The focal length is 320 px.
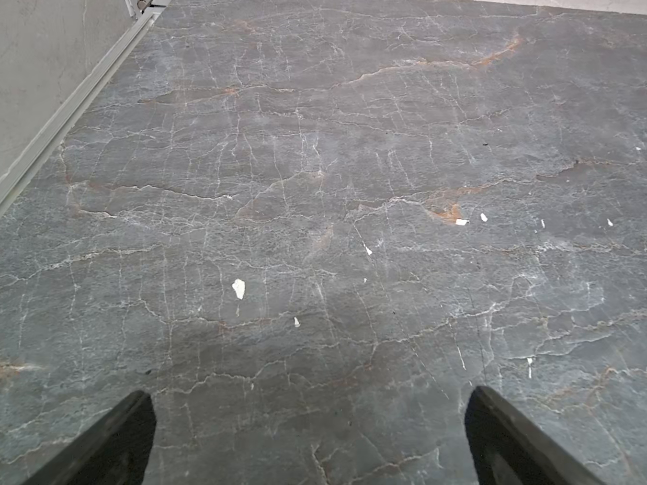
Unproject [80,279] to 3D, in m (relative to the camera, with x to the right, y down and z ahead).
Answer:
(-0.126, 0.018, 0.162)

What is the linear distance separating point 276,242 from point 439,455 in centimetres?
11.7

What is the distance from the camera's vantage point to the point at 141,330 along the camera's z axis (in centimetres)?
15.1

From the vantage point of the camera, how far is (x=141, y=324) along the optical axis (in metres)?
0.152

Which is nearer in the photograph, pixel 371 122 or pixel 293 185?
pixel 293 185

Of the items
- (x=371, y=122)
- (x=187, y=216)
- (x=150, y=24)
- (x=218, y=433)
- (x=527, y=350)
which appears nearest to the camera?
(x=218, y=433)

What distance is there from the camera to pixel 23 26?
25.0cm

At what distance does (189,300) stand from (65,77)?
0.872ft

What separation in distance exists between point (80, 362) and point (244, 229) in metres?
0.095

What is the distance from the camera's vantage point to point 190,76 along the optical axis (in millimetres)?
251

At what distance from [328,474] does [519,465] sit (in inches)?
3.01

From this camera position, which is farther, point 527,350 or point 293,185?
point 293,185

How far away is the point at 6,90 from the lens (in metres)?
0.240

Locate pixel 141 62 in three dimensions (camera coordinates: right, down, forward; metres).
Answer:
(-0.154, -0.142, 0.260)

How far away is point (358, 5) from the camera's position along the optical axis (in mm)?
318

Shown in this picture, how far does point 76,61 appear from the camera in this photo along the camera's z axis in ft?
0.946

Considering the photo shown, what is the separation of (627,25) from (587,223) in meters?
0.258

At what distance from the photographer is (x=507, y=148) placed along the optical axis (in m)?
0.221

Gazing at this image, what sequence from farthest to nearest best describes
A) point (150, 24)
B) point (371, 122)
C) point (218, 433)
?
point (150, 24) → point (371, 122) → point (218, 433)

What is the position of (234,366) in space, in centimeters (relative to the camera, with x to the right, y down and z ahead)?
(-4.0, 5.2, 14.5)

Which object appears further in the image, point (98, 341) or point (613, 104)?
point (613, 104)

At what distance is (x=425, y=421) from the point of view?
0.138 metres

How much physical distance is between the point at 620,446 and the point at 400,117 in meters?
0.200
